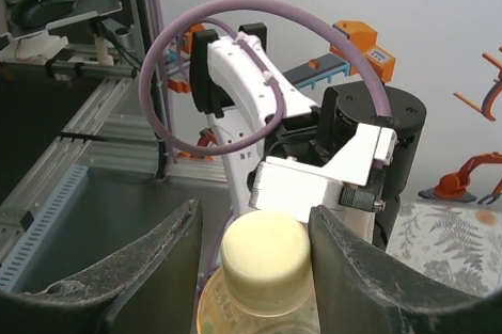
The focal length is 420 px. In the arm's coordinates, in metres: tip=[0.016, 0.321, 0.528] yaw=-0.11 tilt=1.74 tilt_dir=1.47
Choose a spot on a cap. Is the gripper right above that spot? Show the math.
Cap: pixel (267, 261)
Spot straight below the gripper: (254, 212)
Error right in the picture ≈ 0.005 m
Error up in the picture ≈ -0.023 m
Picture right, in the arm's axes = (cos(yaw), sin(yaw)) = (cos(-0.11), sin(-0.11)) = (0.994, -0.110)
Picture up, in the arm's axes = (-sin(yaw), cos(yaw)) = (0.110, 0.994)
Move = error right × picture right + error up × picture up = 0.005 × (0.994, -0.110) + (-0.023) × (0.110, 0.994) = (0.002, -0.023) m
Goal = tip + move = (0.016, 0.321) + (0.002, -0.023) = (0.018, 0.298) m
Length of the move = √(0.002² + (-0.023)²) = 0.023 m
Lined up (within 0.02 m)? 0.023 ≥ 0.02, so no
